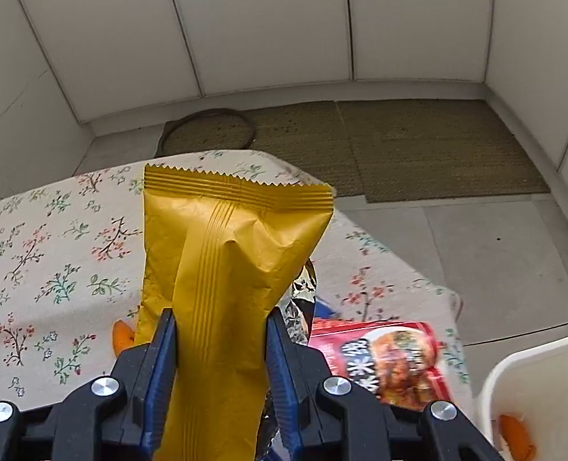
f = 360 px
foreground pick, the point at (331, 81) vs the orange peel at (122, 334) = orange peel at (122, 334)
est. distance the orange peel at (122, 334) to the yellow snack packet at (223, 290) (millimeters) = 191
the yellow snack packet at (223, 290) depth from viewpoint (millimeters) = 110
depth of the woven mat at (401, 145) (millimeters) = 793
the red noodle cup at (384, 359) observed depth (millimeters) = 184
